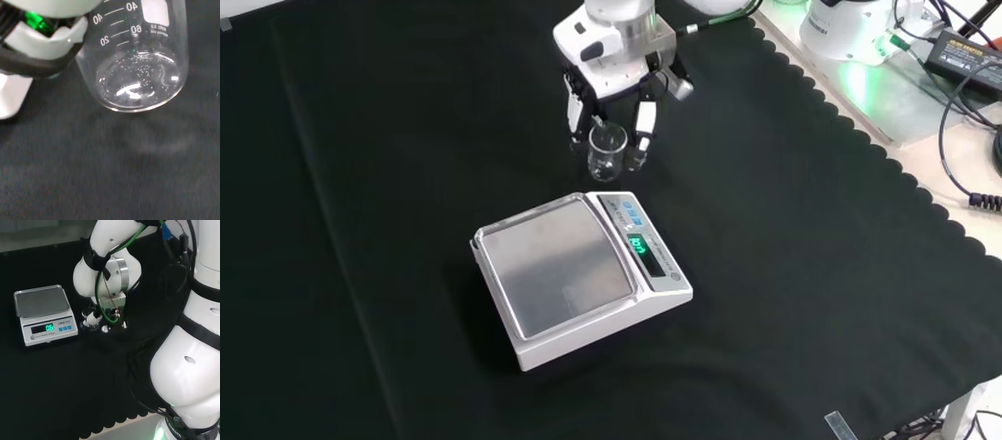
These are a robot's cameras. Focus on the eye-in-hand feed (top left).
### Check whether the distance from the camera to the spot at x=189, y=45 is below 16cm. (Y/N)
N

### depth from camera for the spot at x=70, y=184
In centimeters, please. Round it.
approximately 14cm

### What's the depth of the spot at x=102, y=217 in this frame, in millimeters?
approximately 125mm

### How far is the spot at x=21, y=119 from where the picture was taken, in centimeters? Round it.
approximately 17cm

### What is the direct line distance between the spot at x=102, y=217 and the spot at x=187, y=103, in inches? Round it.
approximately 3in

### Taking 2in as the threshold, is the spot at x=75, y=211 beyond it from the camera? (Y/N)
Y

